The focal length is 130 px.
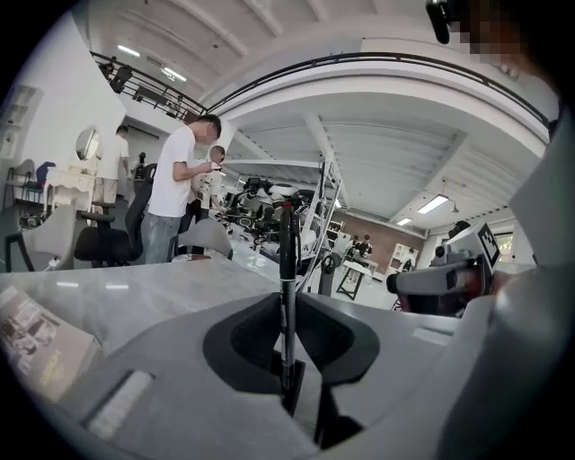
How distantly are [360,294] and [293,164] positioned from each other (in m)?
3.735

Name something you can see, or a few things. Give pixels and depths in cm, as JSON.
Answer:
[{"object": "black marker", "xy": [287, 261], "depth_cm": 9.9}]

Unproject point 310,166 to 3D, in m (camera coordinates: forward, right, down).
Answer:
(1.188, 0.214, -0.573)

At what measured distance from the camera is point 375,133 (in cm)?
158.3

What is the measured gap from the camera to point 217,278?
0.495 meters

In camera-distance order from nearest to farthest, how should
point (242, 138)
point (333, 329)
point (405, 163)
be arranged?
point (333, 329), point (405, 163), point (242, 138)

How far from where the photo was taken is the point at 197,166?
35.63 inches

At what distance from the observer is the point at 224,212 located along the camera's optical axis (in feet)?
5.858

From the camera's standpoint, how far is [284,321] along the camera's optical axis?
95 mm

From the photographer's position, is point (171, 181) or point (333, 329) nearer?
point (333, 329)

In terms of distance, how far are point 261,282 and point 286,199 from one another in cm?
89.4

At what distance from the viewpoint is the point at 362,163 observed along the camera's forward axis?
100.89 inches

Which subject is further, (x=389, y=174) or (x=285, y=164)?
(x=389, y=174)

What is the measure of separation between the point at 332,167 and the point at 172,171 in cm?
132.4

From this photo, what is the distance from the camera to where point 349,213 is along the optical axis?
16.056ft

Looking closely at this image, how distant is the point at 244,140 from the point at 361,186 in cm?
349.4

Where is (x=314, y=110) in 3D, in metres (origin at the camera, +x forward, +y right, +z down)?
(1.373, 0.334, -1.475)

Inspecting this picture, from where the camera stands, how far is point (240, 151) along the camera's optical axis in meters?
3.924
